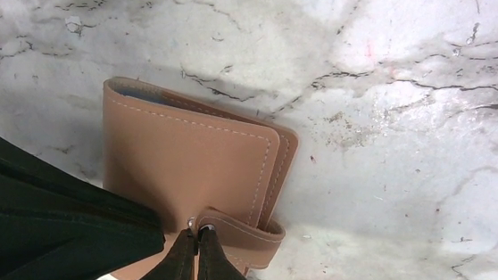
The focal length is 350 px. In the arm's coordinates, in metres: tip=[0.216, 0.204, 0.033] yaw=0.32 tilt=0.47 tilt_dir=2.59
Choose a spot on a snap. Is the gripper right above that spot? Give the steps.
Snap: at (193, 224)
Spot straight below the gripper: (217, 210)
Offset right in the image ~ -0.005 m
Offset up in the image ~ 0.004 m
Image right, in the arm's axes = (cos(yaw), sin(yaw)) = (cos(0.32), sin(0.32)) = (0.949, 0.315)
Image up, in the arm's axes = (-sin(yaw), cos(yaw)) = (-0.315, 0.949)
Move = offset right * image right + offset up * image up = -0.005 * (0.949, 0.315) + 0.004 * (-0.315, 0.949) = (-0.006, 0.002) m
Goal = tip + move = (0.216, 0.204) + (-0.006, 0.002) = (0.210, 0.206) m
Distance to move = sqrt((-0.006)**2 + 0.002**2) = 0.006 m
Lined up (within 0.02 m)? 0.006 < 0.02, so yes
